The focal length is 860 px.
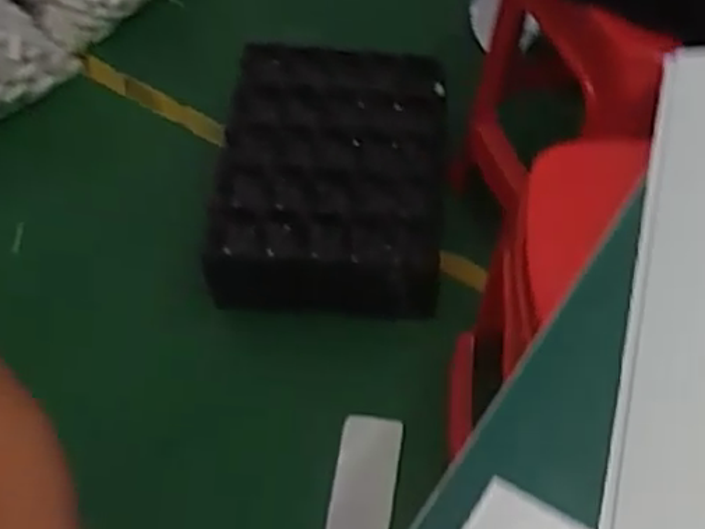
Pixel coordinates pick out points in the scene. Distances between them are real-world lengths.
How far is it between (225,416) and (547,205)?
0.757 m

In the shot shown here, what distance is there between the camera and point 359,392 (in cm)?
135.5

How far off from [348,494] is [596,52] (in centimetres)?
66.6

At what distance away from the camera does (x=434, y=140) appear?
136.1 centimetres

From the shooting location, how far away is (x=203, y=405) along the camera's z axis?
1.411 m

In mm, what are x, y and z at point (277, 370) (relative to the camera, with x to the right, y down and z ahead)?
(-118, 171, 1397)

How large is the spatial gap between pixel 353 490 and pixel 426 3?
1.203 m

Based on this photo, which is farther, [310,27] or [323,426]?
[310,27]

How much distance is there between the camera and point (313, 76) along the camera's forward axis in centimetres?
148.9

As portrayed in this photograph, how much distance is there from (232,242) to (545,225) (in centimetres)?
58.2

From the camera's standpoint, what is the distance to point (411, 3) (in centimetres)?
199.5

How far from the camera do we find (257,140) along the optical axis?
142.6 cm

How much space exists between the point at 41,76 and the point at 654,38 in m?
1.046

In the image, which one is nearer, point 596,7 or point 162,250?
point 596,7

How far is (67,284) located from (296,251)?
42.2 cm

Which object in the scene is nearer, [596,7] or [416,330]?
[596,7]

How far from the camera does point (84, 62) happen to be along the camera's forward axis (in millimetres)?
1677

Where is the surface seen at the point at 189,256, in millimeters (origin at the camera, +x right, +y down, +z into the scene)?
(-255, -9, 1440)

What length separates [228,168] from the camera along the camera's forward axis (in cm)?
138.0

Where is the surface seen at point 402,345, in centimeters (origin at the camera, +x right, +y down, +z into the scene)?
(7.8, 12.5, 132.0)

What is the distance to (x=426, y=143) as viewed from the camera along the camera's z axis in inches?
53.90

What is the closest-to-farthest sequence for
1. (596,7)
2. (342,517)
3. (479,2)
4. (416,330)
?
(596,7), (342,517), (416,330), (479,2)

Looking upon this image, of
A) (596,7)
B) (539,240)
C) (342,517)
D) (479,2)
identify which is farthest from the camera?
(479,2)
